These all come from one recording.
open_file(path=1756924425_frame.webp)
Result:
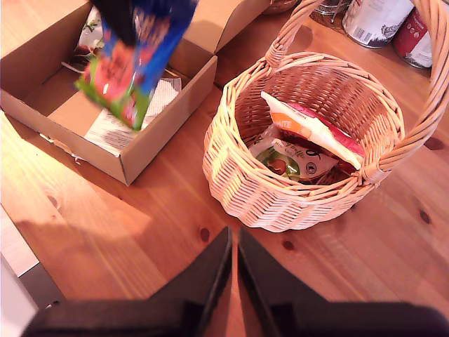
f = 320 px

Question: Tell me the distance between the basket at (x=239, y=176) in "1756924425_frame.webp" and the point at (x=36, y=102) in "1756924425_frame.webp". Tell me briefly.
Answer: Around 31.4 cm, point to point.

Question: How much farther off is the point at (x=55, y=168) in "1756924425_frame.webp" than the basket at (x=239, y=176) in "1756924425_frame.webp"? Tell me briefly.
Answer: My estimate is 8.8 cm.

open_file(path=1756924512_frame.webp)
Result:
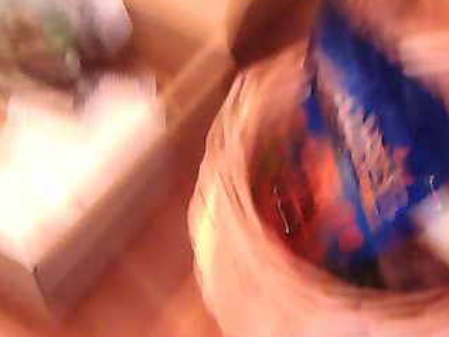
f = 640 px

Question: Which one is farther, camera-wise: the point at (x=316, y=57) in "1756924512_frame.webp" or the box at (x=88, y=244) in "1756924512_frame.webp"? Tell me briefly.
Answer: I'd go with the box at (x=88, y=244) in "1756924512_frame.webp".

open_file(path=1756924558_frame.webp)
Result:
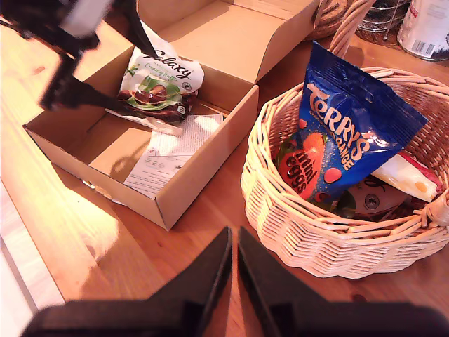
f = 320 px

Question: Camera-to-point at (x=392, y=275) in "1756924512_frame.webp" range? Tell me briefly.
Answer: 35.6 cm from the camera.

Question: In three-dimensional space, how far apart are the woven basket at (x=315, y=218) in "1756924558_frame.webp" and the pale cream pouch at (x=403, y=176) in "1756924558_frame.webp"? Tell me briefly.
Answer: Estimated: 8.9 cm.

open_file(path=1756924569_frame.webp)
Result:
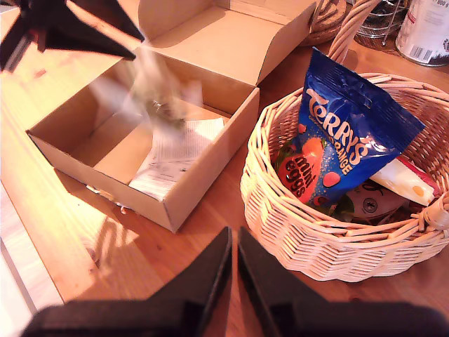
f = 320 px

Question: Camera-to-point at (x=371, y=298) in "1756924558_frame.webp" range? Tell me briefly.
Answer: Its depth is about 31.3 cm.

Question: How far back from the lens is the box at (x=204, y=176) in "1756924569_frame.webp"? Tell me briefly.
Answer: 36.1 cm or so.

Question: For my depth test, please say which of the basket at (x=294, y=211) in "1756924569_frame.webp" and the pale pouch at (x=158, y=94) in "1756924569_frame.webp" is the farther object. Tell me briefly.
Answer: The more distant is the pale pouch.

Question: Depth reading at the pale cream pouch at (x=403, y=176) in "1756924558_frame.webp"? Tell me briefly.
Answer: 26.4 cm from the camera.

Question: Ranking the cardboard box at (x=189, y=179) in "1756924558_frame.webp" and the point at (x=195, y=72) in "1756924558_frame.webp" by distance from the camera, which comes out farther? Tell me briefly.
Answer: My answer is the point at (x=195, y=72) in "1756924558_frame.webp".

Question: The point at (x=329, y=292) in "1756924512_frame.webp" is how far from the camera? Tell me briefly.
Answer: Close to 28.6 cm.

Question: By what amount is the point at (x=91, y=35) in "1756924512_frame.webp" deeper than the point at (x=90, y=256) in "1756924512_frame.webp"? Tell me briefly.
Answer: Depth difference is 9.1 cm.

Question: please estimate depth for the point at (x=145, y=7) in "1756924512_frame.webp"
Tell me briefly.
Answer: It's roughly 47.3 cm from the lens.

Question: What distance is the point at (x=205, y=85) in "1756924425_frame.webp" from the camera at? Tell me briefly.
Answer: Its depth is about 45.0 cm.

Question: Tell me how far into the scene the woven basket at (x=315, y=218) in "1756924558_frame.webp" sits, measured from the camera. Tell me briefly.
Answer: I'd say 23.7 cm.

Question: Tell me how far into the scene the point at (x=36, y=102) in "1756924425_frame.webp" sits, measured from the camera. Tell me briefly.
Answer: That's 43.3 cm.

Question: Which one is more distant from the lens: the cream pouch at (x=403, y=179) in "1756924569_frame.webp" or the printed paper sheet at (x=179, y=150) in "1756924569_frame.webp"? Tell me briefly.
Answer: The printed paper sheet is more distant.

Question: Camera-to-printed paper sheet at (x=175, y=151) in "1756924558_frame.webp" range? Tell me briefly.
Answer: I'd say 42.8 cm.

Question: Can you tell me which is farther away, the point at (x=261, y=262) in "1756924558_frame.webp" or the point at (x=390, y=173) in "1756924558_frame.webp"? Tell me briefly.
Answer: The farther one is the point at (x=390, y=173) in "1756924558_frame.webp".

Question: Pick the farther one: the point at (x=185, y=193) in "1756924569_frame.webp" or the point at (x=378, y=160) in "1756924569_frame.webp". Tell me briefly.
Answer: Probably the point at (x=185, y=193) in "1756924569_frame.webp".

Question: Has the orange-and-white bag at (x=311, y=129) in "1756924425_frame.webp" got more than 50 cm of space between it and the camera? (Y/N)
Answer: N

